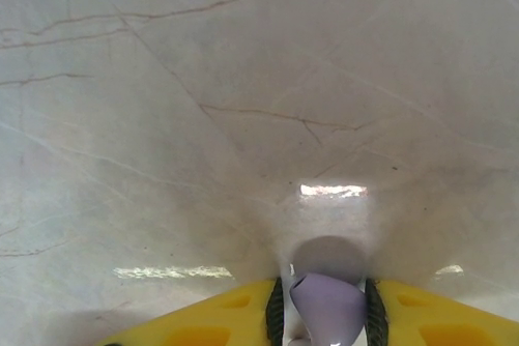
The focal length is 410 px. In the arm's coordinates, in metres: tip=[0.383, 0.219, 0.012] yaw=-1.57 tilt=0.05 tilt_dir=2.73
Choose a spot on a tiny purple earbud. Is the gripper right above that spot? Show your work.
Tiny purple earbud: pixel (329, 305)
Where the gripper would land: (323, 299)
Error right in the picture ≈ 0.002 m
Error up in the picture ≈ 0.005 m
Picture right, in the arm's axes = (cos(yaw), sin(yaw)) = (cos(-1.57), sin(-1.57)) = (0.001, -1.000)
Picture up, in the arm's axes = (-sin(yaw), cos(yaw)) = (1.000, 0.001)
Move = error right * picture right + error up * picture up = 0.002 * (0.001, -1.000) + 0.005 * (1.000, 0.001) = (0.005, -0.002) m
Goal = tip + move = (0.383, 0.219) + (0.005, -0.002) = (0.388, 0.217) m
Length of the move = sqrt(0.005^2 + (-0.002)^2) = 0.005 m
Lined up (within 0.02 m)? 0.005 < 0.02, so yes
